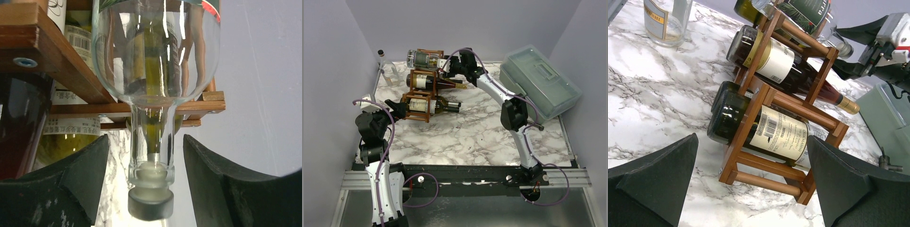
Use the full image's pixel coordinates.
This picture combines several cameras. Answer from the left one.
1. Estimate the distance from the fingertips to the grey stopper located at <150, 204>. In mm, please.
Around 49 mm to the grey stopper located at <150, 204>.
